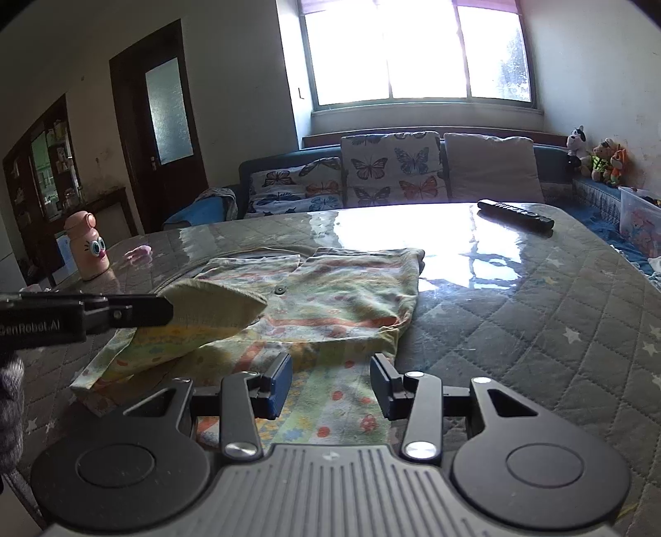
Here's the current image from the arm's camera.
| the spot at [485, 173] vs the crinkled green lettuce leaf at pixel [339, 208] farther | Not visible |
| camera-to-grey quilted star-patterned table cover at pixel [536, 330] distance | 243 mm |
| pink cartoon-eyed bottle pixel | [89, 246] |
